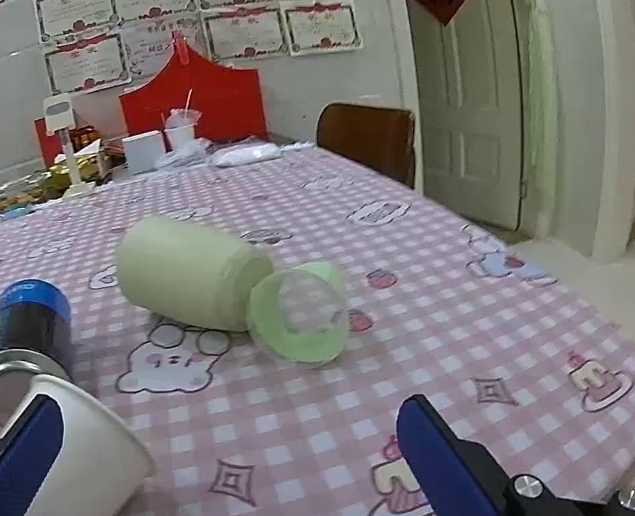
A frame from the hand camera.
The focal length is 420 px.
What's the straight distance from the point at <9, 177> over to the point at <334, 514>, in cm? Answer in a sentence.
The distance from the point at <9, 177> to the point at <334, 514> is 148.2 centimetres.
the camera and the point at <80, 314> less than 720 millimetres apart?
Yes.
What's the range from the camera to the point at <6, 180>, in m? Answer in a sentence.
The estimated depth of the point at <6, 180> from the camera is 1.130 metres.
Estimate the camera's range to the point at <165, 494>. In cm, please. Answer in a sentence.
The point at <165, 494> appears at a camera distance of 17.1 centimetres.
